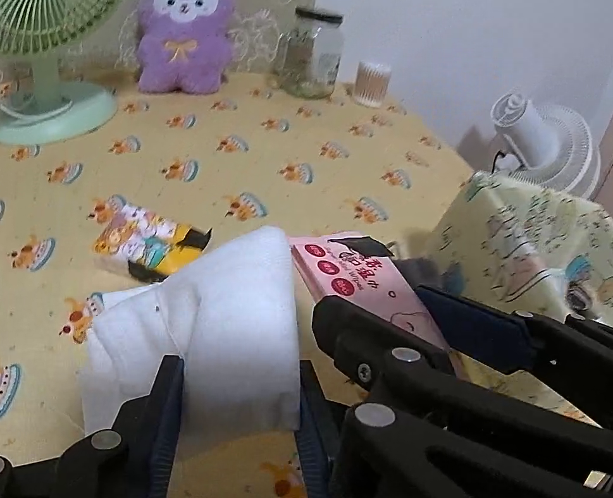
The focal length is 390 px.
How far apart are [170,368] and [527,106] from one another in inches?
31.44

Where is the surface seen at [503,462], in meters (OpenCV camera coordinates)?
(0.035, 0.034, 0.053)

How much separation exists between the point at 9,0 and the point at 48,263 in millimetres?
241

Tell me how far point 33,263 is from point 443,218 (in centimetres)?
31.1

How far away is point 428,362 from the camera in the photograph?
0.284ft

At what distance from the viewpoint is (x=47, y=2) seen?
241 millimetres

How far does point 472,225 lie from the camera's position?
0.254 meters

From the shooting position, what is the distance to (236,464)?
0.575 ft

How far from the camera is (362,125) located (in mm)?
534

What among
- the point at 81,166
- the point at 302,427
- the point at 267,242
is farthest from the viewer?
the point at 81,166

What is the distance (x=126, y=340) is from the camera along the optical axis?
12.6 centimetres

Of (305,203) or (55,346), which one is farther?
(305,203)

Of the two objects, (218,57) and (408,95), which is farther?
(408,95)

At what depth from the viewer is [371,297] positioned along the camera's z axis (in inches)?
5.40

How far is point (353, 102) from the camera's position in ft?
1.994

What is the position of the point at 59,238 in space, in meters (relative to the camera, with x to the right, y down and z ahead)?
(-0.190, -0.010, 0.258)

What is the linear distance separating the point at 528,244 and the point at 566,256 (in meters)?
0.191

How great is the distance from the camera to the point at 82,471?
0.057m

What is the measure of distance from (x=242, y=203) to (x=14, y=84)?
495 mm

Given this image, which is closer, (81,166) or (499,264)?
(499,264)

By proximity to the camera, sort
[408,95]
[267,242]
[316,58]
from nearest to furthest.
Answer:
[267,242] → [316,58] → [408,95]

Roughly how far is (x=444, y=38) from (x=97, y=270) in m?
0.765

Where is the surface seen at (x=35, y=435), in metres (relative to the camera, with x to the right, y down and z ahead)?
(-0.139, 0.099, 0.151)
